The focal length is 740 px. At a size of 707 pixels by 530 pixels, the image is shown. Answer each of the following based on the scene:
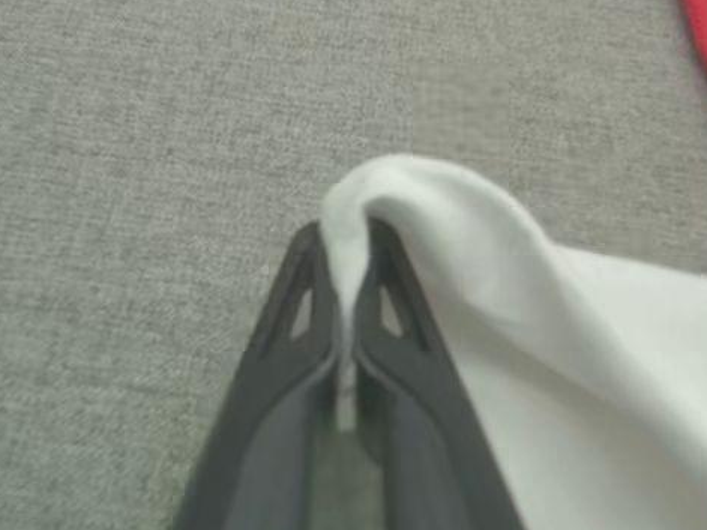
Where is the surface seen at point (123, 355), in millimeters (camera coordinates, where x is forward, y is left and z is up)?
(115, 36, -14)

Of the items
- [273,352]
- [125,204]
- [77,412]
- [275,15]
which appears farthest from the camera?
[275,15]

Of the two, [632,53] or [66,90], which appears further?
[632,53]

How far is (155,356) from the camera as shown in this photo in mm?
116

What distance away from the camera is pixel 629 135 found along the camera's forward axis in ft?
0.510

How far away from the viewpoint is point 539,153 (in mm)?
149

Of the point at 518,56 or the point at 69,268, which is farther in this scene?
the point at 518,56

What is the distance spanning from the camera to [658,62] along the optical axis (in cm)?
17.1

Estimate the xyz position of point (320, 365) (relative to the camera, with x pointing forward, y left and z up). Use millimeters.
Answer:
(78, 3, -10)

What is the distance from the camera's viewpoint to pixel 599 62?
0.553ft

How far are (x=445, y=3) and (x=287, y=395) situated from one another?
12.9 centimetres

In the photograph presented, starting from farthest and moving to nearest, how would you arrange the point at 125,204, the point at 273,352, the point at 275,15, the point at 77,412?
the point at 275,15
the point at 125,204
the point at 77,412
the point at 273,352

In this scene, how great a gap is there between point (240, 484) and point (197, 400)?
0.162ft

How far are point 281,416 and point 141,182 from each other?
7.5 cm

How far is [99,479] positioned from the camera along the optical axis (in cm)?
10.5

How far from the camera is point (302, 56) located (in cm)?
15.7

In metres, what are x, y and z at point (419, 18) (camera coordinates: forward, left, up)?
(0.170, -0.016, 0.058)

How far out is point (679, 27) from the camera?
0.592 ft

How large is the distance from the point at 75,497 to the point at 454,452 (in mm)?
60

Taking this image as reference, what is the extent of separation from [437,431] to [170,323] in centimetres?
6.0

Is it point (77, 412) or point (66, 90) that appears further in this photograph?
point (66, 90)

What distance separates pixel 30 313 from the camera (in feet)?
0.384
